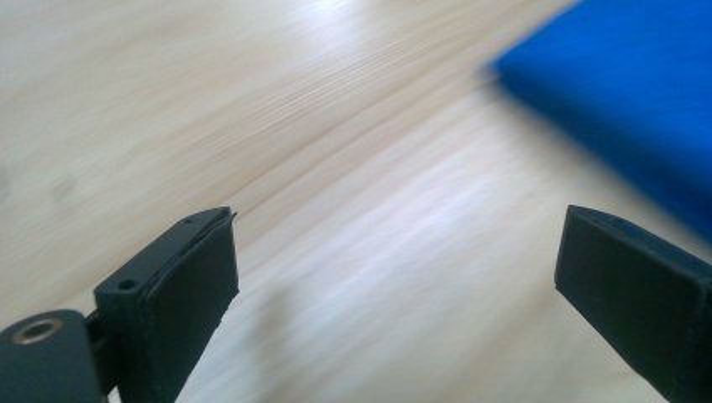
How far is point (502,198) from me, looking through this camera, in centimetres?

It's roughly 13.9 centimetres from the lens.

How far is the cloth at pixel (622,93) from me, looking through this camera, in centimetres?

It's roughly 16.2 centimetres from the lens.

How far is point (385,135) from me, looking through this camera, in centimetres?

It's roughly 15.2 centimetres from the lens.

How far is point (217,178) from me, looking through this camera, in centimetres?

It's roughly 14.2 centimetres from the lens.

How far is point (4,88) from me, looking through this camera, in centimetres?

It's roughly 16.1 centimetres from the lens.

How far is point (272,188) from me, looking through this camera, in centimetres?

It's roughly 14.0 centimetres from the lens.

